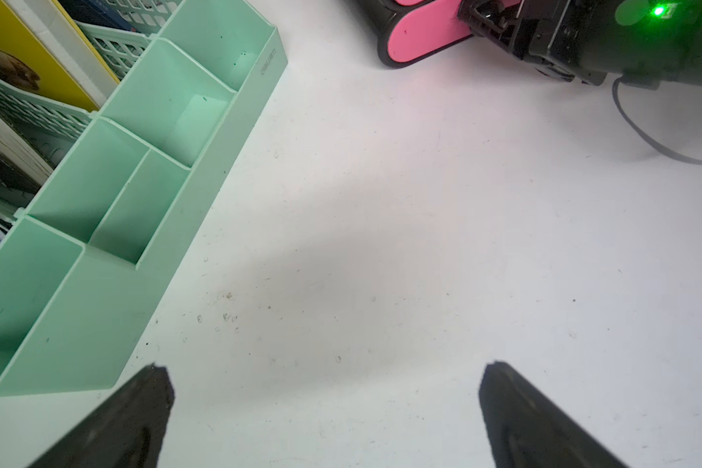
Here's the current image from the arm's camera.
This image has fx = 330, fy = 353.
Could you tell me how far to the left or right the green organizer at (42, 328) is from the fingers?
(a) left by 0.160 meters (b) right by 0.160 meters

a

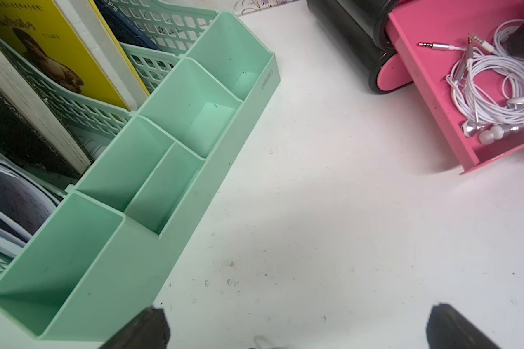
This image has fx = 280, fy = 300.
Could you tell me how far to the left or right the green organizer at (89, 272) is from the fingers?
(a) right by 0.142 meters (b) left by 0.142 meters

b

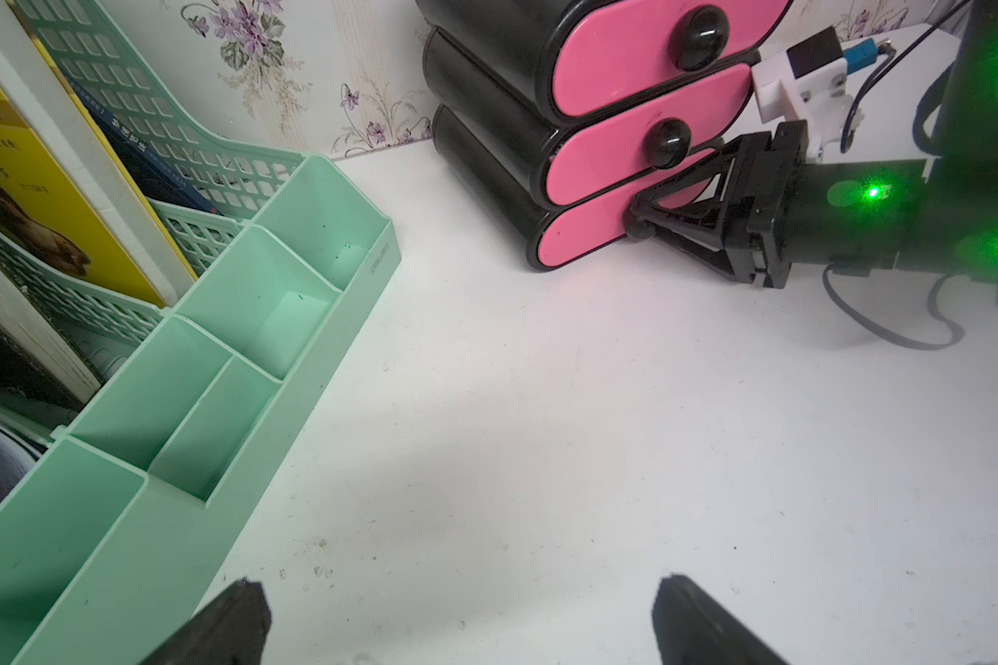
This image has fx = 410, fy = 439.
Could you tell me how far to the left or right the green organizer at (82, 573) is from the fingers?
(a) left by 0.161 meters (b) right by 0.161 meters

a

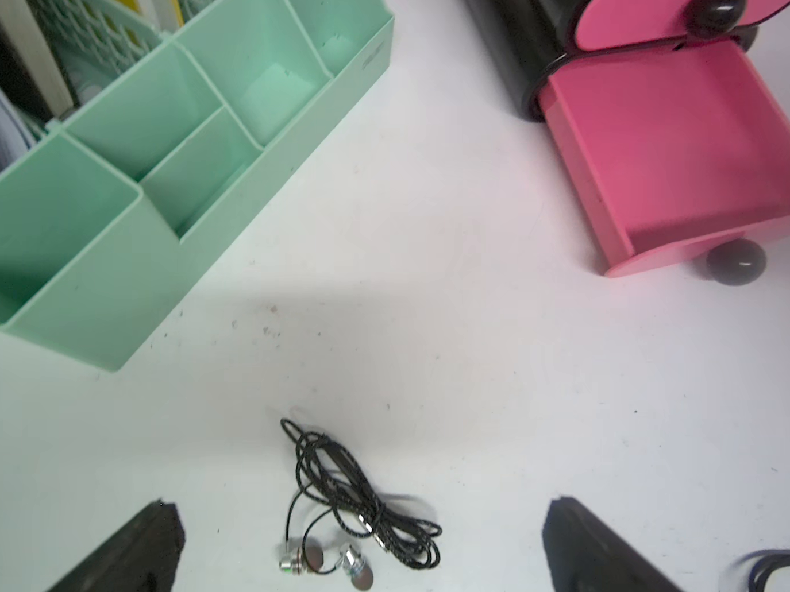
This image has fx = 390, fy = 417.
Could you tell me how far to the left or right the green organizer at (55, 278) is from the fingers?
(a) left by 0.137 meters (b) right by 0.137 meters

a

